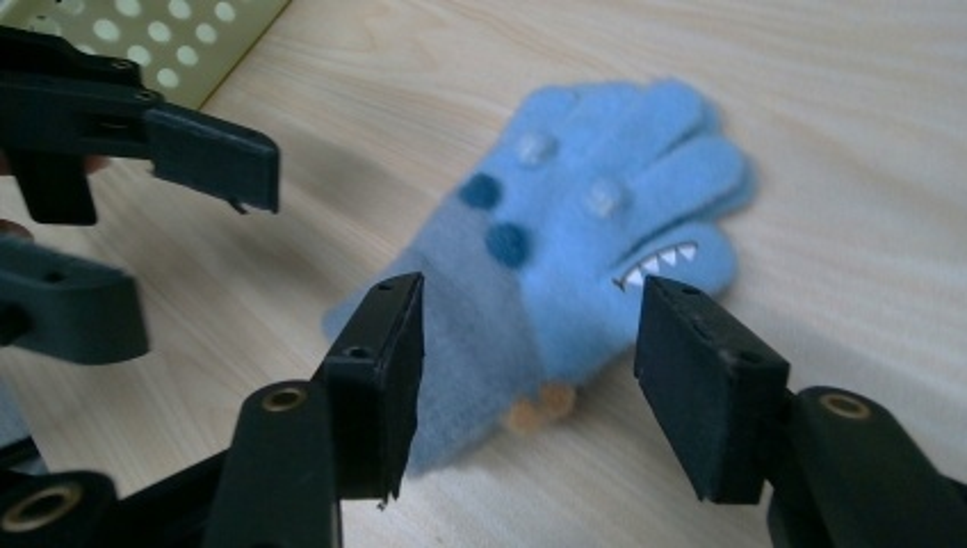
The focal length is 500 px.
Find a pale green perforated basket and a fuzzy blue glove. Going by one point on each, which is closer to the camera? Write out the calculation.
Pale green perforated basket: pixel (185, 39), depth: about 24.5 cm
Fuzzy blue glove: pixel (582, 211), depth: about 15.1 cm
Compare the depths: 15.1 < 24.5
Answer: fuzzy blue glove
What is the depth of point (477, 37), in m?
0.212
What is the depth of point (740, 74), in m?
0.162
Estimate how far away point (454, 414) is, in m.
0.138
